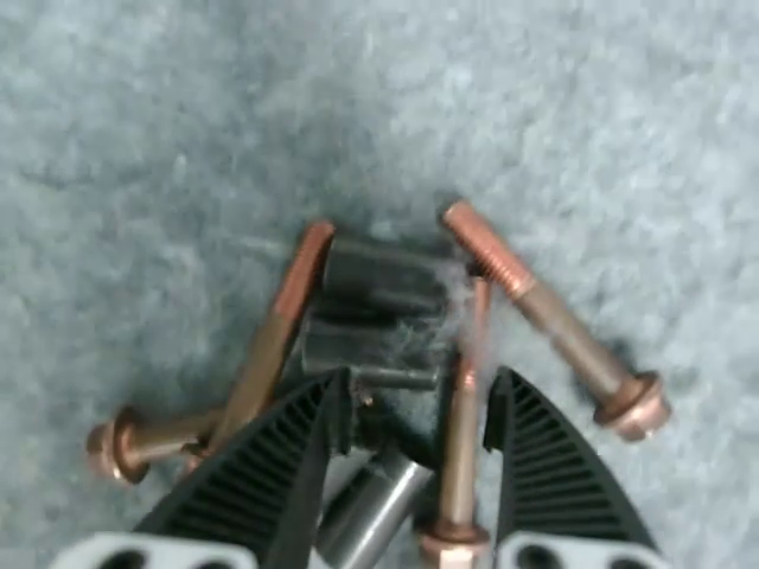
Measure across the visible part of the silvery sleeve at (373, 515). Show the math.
Actual span ≈ 1.6 cm
Opposite edges: (342, 492), (396, 532)
Apparent span = √((396 − 342)² + (532 − 492)²) = 67 px
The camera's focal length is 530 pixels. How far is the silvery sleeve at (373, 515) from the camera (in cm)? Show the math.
Depth = focal length × actual span ÷ apparent span = 530 × 1.6 ÷ 67 = 12.7 cm
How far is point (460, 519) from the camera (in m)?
0.132
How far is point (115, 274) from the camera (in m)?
0.148
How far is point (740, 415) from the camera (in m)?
0.139
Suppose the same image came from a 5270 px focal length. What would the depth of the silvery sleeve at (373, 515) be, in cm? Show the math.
Depth = focal length × actual span ÷ apparent span = 5270 × 1.6 ÷ 67 = 125.9 cm
